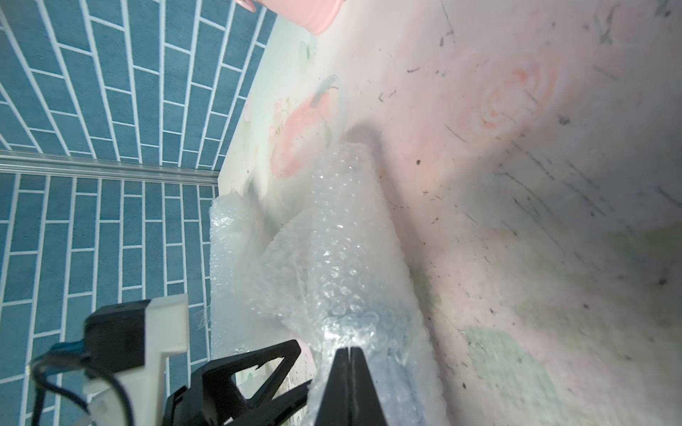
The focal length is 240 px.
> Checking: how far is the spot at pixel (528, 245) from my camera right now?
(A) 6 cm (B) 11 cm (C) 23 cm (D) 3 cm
B
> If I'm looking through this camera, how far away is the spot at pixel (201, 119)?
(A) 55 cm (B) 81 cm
A
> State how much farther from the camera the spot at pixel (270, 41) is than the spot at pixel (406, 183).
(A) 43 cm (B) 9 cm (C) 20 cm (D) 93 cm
C
